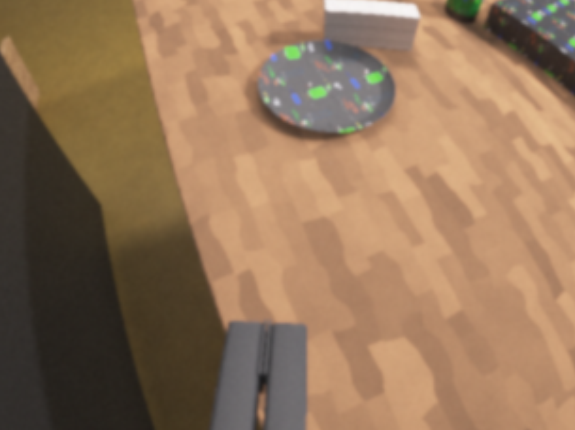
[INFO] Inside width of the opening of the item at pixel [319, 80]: 15.4 cm
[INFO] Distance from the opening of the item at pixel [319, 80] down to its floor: 0.9 cm
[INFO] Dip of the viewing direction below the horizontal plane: 61°
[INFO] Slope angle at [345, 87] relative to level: 0°
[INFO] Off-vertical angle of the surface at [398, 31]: 0°
